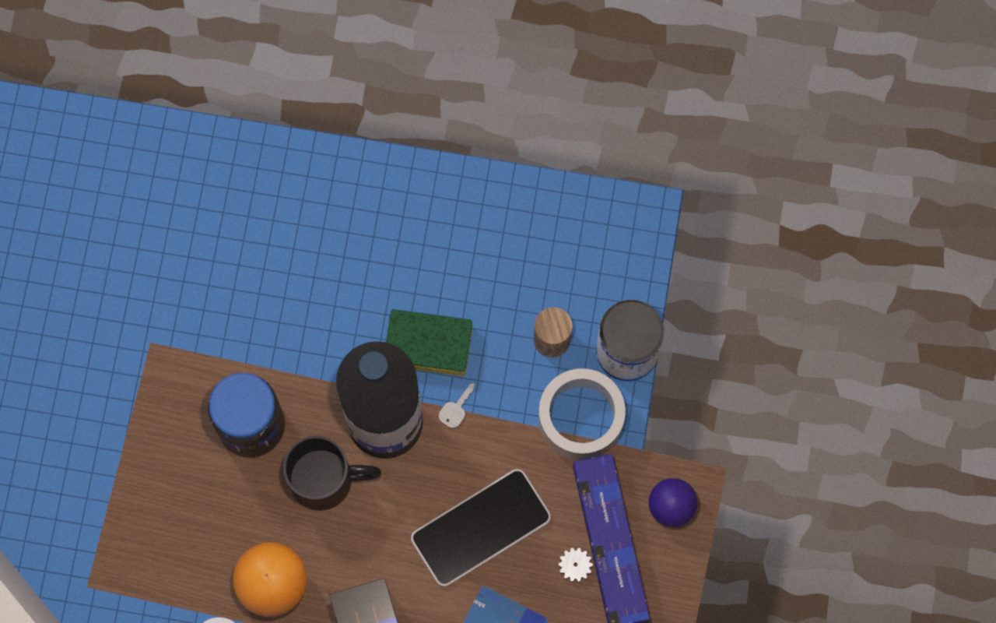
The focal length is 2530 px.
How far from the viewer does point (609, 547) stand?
2.897 m

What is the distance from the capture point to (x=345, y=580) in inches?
115.18

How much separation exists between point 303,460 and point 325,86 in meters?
1.211

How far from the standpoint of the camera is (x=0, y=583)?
258.2 centimetres

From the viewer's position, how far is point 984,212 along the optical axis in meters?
3.994

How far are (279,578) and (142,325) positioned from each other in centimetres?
36.5

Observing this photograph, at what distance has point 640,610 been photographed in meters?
2.880

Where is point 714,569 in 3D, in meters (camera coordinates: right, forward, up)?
(0.331, 3.861, -0.394)

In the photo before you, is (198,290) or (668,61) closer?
(198,290)

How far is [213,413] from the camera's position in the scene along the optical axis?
284.6 cm

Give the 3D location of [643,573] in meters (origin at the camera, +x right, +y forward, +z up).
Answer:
(0.168, 2.928, -0.303)

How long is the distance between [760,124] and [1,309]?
4.819ft

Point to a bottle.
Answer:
(380, 399)

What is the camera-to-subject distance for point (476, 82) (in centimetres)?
404.3

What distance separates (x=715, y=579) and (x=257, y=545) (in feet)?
3.801

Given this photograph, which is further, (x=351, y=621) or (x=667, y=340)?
(x=667, y=340)

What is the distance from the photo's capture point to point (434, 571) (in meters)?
2.920

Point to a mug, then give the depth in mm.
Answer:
[322,473], 2951 mm

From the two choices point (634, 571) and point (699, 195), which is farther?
point (699, 195)
